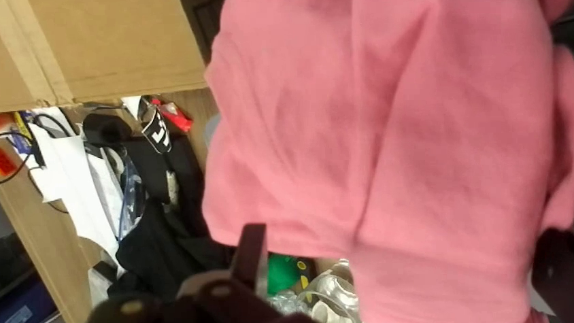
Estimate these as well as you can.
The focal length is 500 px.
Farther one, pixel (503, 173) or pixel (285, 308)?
pixel (285, 308)
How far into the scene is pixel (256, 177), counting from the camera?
18.0 cm
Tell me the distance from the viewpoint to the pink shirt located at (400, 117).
13.8 cm
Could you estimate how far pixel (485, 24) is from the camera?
12.6 cm
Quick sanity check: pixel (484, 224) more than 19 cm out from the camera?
nope
